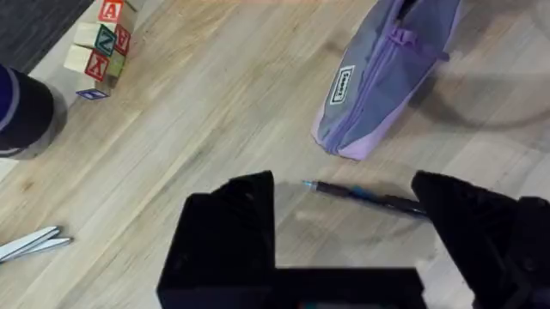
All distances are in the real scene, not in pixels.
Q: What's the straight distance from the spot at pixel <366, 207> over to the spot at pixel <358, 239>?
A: about 3.5 cm
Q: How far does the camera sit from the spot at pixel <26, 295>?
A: about 39.6 cm
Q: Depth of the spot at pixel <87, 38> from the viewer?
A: about 36.9 cm
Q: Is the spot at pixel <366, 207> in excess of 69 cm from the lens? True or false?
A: false
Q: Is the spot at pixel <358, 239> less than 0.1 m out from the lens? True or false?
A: false
